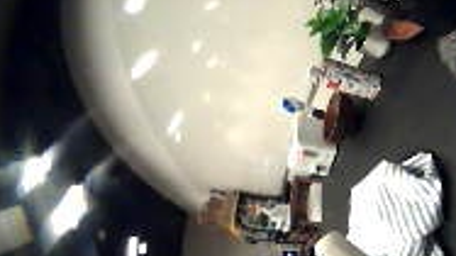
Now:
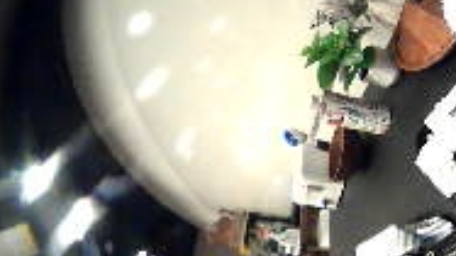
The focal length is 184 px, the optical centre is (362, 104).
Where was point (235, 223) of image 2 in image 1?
[225, 203]
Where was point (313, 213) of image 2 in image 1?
[303, 188]
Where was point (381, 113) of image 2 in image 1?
[373, 79]
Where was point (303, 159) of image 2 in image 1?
[299, 126]
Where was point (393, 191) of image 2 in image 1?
[383, 144]
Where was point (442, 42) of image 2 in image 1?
hidden
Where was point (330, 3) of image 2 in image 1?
out of view
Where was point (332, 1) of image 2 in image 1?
out of view
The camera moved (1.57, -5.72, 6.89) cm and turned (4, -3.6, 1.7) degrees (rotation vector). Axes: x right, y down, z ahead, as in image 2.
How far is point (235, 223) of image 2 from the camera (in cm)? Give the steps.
In image 1: (225, 203)
Lens distortion: too large to triangulate
Depth by eye ≈ 172.5 cm
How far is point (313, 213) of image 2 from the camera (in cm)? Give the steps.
In image 1: (303, 188)
Lens distortion: too large to triangulate
Depth by eye ≈ 134.9 cm
